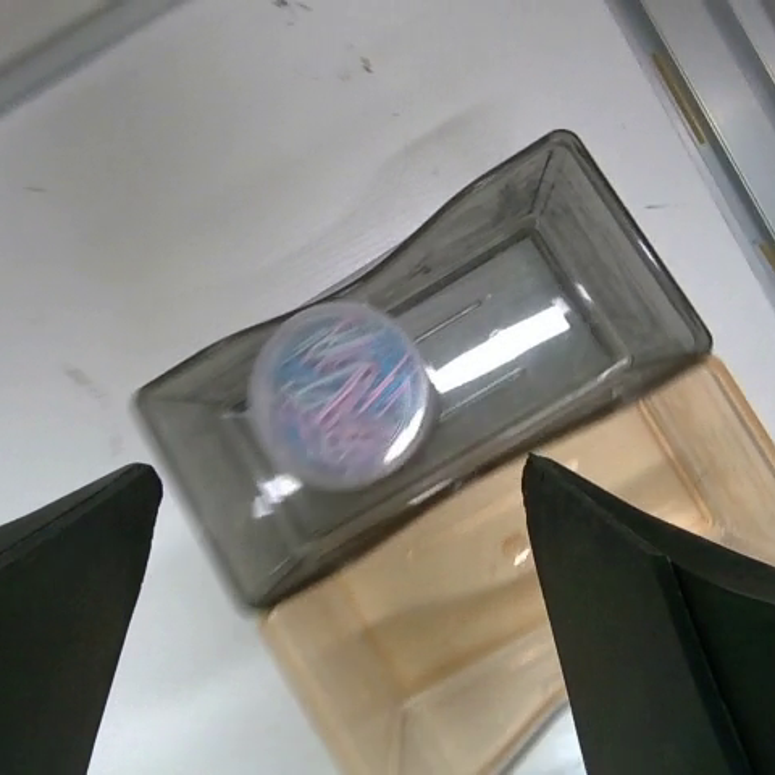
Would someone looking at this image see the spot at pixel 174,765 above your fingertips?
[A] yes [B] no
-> B
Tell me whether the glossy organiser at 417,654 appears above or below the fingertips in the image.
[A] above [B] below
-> B
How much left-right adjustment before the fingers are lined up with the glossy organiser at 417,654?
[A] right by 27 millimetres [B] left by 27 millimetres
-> A
